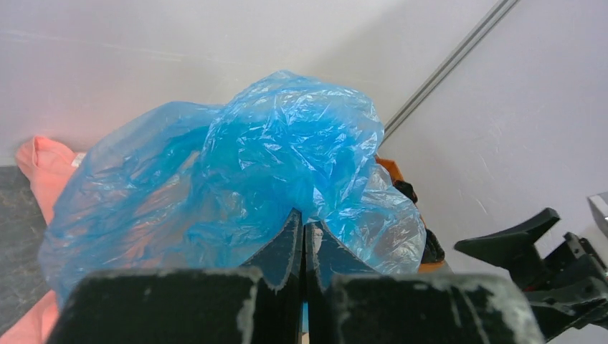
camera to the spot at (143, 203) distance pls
Around 19 centimeters

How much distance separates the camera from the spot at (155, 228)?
Around 18 centimeters

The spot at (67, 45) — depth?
Around 43 centimeters

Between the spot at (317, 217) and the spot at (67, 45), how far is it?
Around 49 centimeters

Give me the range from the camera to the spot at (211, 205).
Around 17 centimeters

